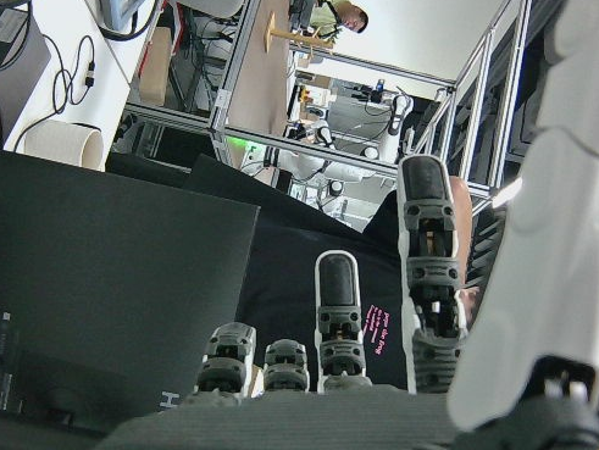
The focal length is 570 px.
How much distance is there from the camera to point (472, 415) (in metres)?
0.084

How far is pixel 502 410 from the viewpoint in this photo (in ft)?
0.259

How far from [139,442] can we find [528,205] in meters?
0.070

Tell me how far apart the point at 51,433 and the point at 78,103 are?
66.7 cm

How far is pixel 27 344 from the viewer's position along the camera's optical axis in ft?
2.027

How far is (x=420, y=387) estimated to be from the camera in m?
0.181

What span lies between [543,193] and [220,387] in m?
0.145

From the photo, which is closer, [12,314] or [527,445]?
[527,445]

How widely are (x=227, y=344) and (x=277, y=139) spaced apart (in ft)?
7.097

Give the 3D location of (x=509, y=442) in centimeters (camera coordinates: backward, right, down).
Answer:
(-7.2, 2.7, 2.8)

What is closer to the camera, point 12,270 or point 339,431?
point 339,431

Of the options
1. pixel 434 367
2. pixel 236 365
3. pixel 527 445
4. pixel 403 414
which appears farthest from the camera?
pixel 236 365

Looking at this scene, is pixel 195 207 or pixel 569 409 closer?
pixel 569 409

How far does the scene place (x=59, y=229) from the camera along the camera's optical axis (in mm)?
621

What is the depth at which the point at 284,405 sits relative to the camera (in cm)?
9.4

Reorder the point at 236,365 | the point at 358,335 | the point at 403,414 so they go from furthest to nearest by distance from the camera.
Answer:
the point at 358,335 → the point at 236,365 → the point at 403,414

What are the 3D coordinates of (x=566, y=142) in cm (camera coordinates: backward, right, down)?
(-8.3, 3.9, -1.2)

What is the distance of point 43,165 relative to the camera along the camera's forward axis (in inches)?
24.77

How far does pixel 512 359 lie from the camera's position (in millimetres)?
80

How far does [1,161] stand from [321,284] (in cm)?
51.1

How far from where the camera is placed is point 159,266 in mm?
616

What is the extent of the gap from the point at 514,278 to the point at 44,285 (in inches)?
24.47

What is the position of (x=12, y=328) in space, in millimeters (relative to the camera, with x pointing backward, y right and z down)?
(-619, -315, 114)
